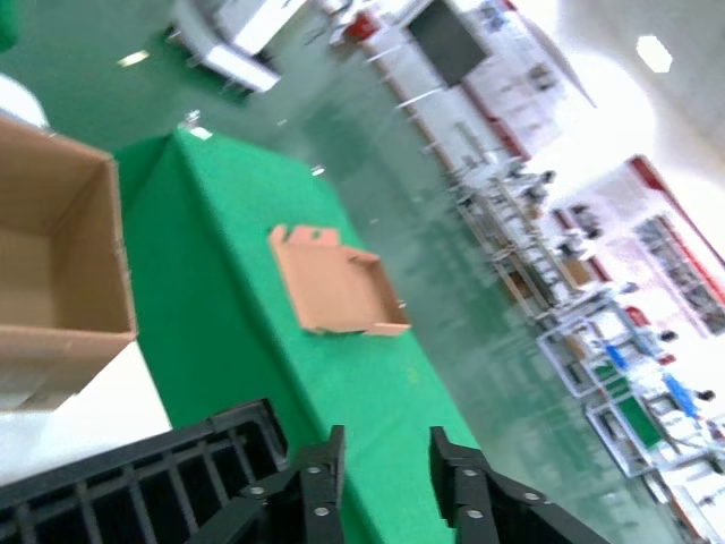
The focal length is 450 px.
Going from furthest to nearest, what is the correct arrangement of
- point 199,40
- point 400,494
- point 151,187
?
point 199,40 → point 151,187 → point 400,494

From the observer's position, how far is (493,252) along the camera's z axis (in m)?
6.56

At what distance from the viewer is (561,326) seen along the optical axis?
6.23 metres

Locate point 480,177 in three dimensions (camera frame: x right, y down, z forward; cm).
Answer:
(176.2, -148.3, 674.5)

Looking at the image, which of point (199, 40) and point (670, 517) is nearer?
point (199, 40)

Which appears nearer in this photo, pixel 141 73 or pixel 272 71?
pixel 141 73

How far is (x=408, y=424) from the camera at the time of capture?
1053 millimetres

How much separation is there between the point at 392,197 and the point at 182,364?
159.72 inches

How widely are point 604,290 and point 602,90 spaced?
2869 mm

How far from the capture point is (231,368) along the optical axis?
890 mm

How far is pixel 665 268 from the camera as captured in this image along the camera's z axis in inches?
235.83

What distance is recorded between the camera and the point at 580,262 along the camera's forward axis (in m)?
6.21

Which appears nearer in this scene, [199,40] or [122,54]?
[122,54]

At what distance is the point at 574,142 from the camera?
6459mm

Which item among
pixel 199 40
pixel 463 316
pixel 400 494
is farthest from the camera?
pixel 463 316

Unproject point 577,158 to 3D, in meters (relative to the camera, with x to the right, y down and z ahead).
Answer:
(3.108, -1.711, 6.459)

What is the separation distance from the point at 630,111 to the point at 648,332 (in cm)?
308.2

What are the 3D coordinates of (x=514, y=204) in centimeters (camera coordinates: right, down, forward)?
(218.4, -102.5, 645.8)

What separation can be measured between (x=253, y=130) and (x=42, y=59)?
4.367 feet

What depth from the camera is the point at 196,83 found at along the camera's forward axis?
109.25 inches

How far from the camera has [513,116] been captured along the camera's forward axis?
22.264 ft

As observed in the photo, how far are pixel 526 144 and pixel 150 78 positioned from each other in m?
5.72

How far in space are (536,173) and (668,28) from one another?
2.44m
